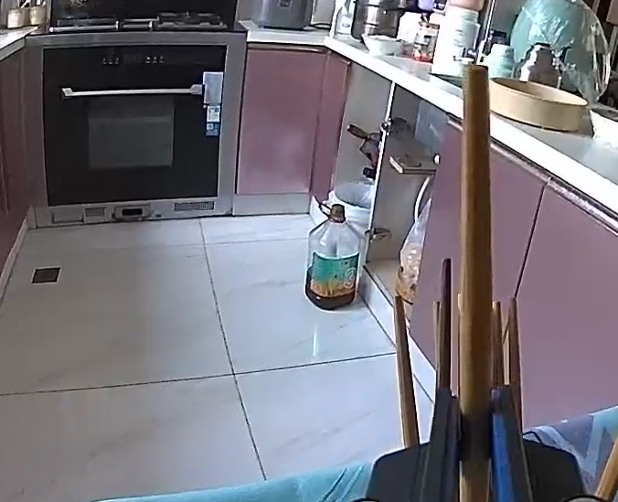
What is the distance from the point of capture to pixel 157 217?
2347 millimetres

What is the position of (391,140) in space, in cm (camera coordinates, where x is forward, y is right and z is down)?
(169.5, 24.7, -33.9)

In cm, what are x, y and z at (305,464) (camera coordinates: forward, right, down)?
(126.5, -2.6, 49.8)

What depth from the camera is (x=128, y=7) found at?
218.4cm

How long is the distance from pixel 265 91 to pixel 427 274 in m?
1.14

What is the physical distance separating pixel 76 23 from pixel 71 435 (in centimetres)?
154.2

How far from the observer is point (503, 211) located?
108.8cm

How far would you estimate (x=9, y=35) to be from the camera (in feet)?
6.08

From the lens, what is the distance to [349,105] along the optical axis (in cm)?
203.6

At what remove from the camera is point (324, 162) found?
2.32m

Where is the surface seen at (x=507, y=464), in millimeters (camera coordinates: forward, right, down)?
(85, 32, 36)

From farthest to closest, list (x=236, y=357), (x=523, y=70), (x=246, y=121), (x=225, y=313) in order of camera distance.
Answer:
(x=246, y=121) → (x=225, y=313) → (x=236, y=357) → (x=523, y=70)

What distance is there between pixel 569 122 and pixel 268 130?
1.45 meters

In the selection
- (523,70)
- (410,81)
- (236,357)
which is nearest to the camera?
(523,70)

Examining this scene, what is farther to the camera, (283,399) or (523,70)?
(283,399)

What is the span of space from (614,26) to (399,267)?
248.2cm

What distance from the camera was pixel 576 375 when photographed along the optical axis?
885 millimetres

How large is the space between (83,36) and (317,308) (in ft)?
4.42

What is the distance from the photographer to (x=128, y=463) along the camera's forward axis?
1.23 meters

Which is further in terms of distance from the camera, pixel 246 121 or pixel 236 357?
pixel 246 121

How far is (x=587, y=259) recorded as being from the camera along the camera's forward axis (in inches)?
33.29

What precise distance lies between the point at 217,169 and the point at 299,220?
16.54 inches
